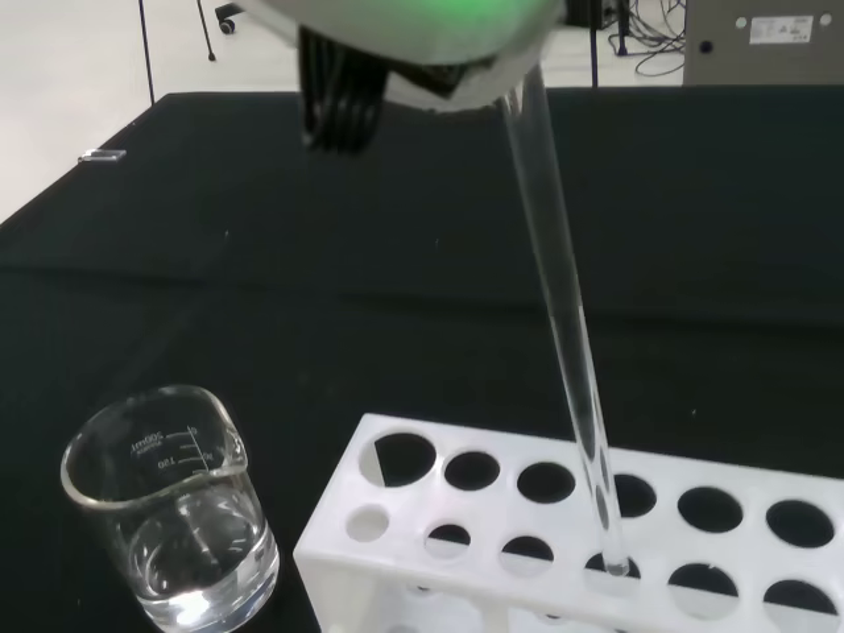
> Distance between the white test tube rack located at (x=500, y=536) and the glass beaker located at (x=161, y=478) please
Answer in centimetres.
about 18.0 centimeters
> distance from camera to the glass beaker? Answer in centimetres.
about 38.1 centimeters
